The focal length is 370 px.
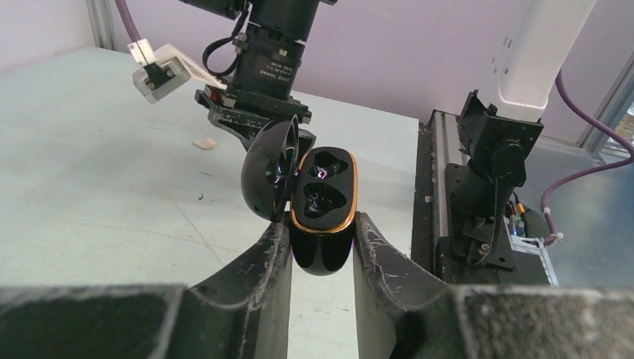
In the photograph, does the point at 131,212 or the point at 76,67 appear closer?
the point at 131,212

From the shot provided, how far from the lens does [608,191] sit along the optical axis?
22.20 inches

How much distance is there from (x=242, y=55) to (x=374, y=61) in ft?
1.445

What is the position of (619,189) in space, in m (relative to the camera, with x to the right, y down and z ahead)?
(0.496, 0.016, 0.575)

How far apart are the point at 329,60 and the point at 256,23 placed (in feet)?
1.416

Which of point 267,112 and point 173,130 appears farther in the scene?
point 173,130

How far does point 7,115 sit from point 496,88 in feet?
2.107

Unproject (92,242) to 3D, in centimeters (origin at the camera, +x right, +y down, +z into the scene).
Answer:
(-21.9, 6.1, 36.7)

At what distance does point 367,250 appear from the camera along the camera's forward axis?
0.341 feet

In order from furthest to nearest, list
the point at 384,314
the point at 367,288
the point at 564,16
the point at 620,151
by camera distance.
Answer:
the point at 620,151
the point at 564,16
the point at 367,288
the point at 384,314

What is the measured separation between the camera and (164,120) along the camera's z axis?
0.578m

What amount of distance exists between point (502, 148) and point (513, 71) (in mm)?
76

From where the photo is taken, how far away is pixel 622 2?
56.5 cm

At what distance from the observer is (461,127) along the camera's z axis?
432mm

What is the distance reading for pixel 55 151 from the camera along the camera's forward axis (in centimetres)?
47.7

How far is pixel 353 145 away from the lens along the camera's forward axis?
0.586 metres

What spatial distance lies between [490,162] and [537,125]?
0.058 meters

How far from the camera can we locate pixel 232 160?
512 mm

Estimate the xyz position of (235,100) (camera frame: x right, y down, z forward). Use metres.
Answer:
(-0.070, -0.068, 0.317)

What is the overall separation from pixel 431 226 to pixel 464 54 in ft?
1.248

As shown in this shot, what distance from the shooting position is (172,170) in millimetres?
476

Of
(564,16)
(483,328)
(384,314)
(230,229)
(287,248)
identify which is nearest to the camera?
(483,328)

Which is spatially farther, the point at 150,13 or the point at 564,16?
the point at 150,13
